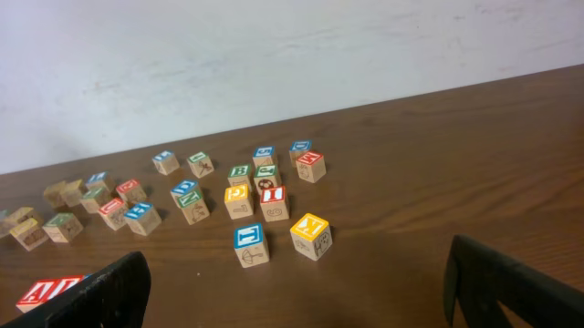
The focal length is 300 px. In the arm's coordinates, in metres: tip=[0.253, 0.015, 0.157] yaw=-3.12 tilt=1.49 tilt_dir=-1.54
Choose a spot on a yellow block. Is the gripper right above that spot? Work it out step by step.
Yellow block: pixel (308, 227)
Spot straight below the gripper: below the image
Offset right in the image ≈ -0.005 m
Offset up in the image ≈ 0.166 m
Image right, in the arm's axes = (cos(yaw), sin(yaw)) = (cos(-3.12), sin(-3.12)) = (-1.000, -0.022)
Image up, in the arm's axes = (-sin(yaw), cos(yaw)) = (0.022, -1.000)
Move = offset right × image right + offset up × image up = -0.005 × (-1.000, -0.022) + 0.166 × (0.022, -1.000) = (0.009, -0.166) m
Target = tip + move = (0.253, 0.015) + (0.009, -0.166) = (0.262, -0.151) m
Distance to move = √(0.009² + (-0.166)²) = 0.166 m
Lined up (within 0.02 m)? 0.166 ≥ 0.02, so no
